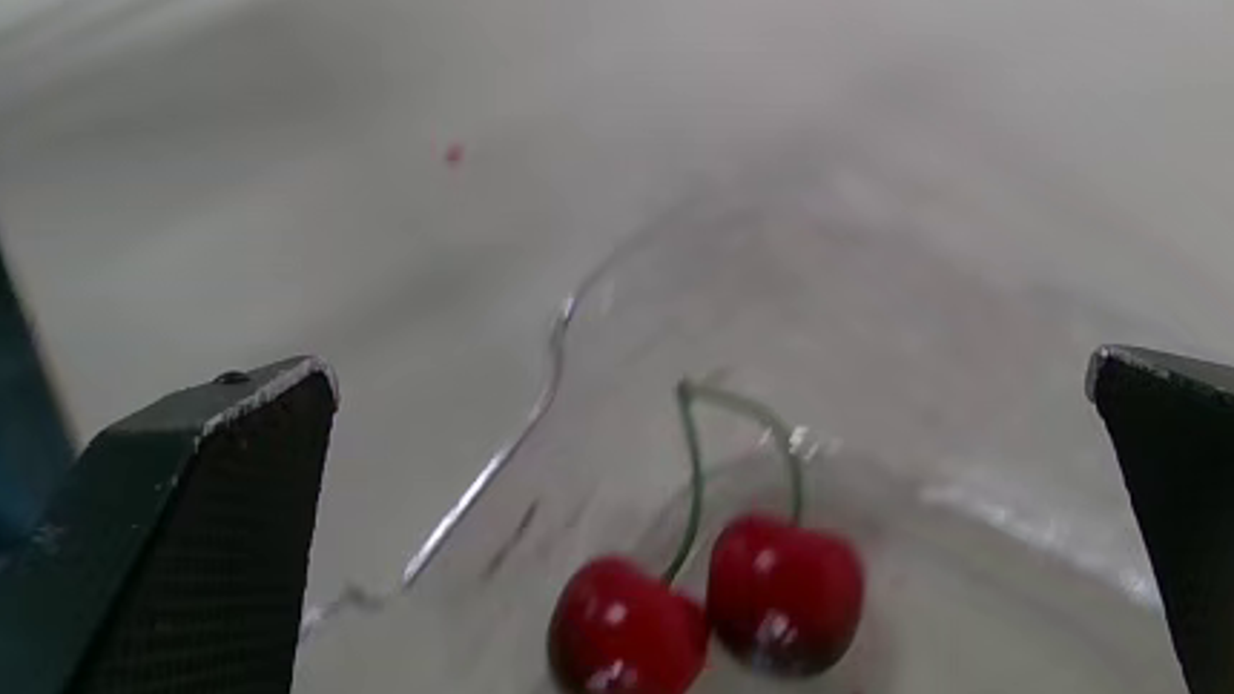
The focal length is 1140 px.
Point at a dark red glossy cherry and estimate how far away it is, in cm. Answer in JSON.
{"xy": [629, 640], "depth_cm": 21.1}
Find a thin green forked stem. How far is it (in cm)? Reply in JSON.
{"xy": [693, 391], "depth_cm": 26.4}
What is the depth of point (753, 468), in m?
0.252
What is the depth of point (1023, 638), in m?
0.226
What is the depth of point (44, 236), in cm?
32.3
